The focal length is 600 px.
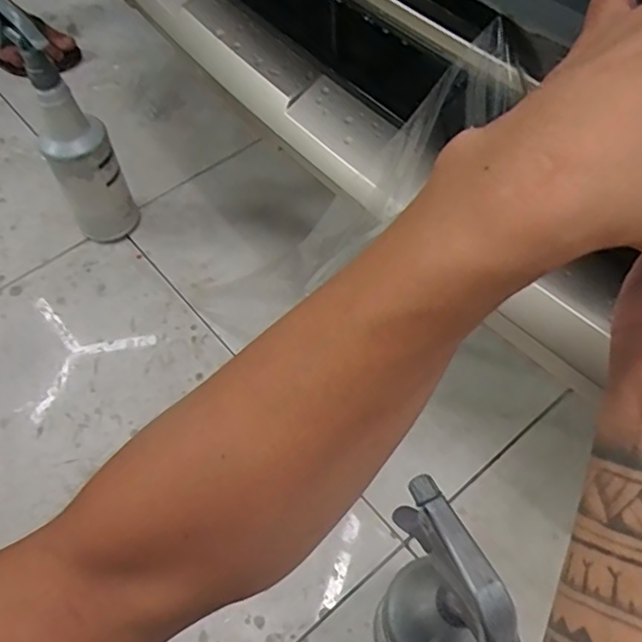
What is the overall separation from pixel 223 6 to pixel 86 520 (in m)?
0.56

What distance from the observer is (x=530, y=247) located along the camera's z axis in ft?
0.51

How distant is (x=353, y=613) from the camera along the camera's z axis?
0.59 metres

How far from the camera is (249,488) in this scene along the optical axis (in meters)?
0.20

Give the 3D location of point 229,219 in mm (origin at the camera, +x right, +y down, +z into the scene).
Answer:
(-133, -146, 873)

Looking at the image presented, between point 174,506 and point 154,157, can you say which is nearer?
point 174,506

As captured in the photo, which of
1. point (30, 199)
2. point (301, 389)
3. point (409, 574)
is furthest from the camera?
point (30, 199)

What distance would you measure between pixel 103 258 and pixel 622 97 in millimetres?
815

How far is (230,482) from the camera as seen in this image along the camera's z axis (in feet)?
0.65

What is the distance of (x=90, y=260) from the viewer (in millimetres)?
859

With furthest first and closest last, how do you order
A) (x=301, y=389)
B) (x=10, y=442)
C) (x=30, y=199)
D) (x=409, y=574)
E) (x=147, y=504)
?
1. (x=30, y=199)
2. (x=10, y=442)
3. (x=409, y=574)
4. (x=147, y=504)
5. (x=301, y=389)

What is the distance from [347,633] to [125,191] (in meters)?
0.64

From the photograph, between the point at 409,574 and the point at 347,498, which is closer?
the point at 347,498

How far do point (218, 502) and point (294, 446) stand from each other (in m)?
0.04

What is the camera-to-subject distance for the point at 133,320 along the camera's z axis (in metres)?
0.80

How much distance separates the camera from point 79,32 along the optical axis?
4.290ft

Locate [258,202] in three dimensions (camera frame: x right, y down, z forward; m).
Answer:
(-0.092, -0.171, 0.877)

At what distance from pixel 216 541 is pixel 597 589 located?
0.424 feet

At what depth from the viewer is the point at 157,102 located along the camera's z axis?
1.08 m

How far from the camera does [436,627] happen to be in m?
0.42

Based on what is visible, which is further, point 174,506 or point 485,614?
point 485,614

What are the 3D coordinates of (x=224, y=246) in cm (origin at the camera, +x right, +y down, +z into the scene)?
(-14.2, -10.9, 88.1)

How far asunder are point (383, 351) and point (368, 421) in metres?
0.03
